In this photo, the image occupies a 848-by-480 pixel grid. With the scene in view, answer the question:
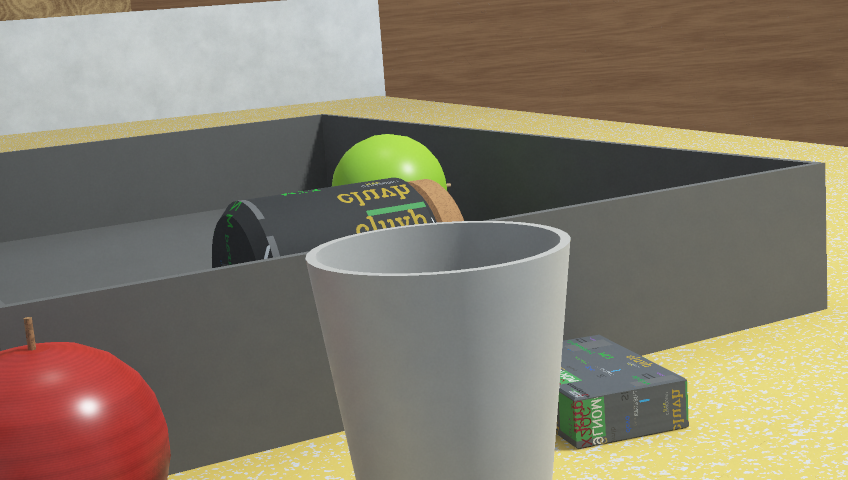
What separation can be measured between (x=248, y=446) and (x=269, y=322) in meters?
0.05

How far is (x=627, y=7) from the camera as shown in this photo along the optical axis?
336.6cm

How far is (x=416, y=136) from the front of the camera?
97.8 centimetres

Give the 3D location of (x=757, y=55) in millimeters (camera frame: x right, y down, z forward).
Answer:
(925, -512, 3445)

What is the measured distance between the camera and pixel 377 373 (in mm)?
353

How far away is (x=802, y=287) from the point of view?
0.62 meters

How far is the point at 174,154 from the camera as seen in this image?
1.07 meters

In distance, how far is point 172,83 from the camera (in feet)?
7.27

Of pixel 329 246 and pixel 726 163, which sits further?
pixel 726 163

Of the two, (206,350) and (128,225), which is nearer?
(206,350)

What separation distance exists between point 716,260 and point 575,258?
8.3cm

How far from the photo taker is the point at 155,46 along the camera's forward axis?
2195 mm

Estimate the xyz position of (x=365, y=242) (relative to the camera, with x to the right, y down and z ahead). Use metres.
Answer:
(-0.019, 0.001, 0.406)

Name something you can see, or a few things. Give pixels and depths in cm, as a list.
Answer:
- box (615, 394): 46.5 cm

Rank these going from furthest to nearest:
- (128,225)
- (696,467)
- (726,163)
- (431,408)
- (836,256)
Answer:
1. (128,225)
2. (836,256)
3. (726,163)
4. (696,467)
5. (431,408)

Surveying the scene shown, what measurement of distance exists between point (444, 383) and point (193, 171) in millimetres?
765

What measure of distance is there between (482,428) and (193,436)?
0.16 metres

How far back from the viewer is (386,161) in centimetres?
80.0
